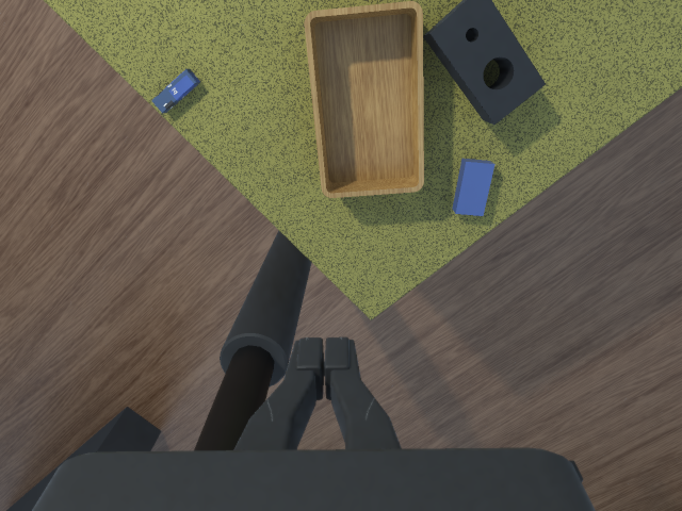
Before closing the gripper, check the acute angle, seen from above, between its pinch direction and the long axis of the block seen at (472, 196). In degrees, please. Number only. 84
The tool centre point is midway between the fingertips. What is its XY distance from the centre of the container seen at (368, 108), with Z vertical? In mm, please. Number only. 67
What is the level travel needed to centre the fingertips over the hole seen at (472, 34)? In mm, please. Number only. 168
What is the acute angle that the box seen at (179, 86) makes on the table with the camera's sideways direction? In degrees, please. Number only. 37
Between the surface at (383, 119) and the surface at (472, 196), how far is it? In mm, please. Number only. 127
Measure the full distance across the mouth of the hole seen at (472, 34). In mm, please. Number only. 11
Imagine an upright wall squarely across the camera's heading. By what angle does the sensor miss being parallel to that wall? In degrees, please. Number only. 66
